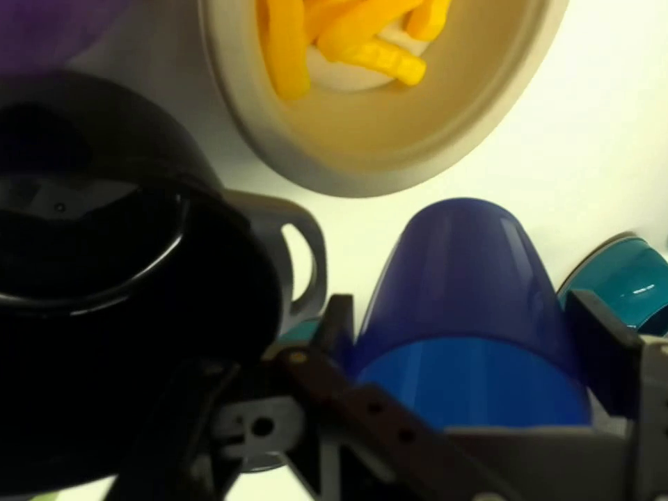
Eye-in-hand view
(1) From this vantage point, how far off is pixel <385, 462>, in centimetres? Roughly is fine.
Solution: approx. 8 centimetres
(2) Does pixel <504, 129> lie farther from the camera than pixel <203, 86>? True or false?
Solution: true
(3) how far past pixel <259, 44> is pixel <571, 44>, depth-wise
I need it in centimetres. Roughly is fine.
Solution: approx. 12 centimetres
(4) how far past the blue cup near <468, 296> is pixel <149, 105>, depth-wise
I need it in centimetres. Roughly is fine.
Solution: approx. 3 centimetres
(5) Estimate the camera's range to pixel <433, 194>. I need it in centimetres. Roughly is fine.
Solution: approx. 30 centimetres
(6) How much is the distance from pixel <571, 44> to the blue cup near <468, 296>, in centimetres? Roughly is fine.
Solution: approx. 21 centimetres
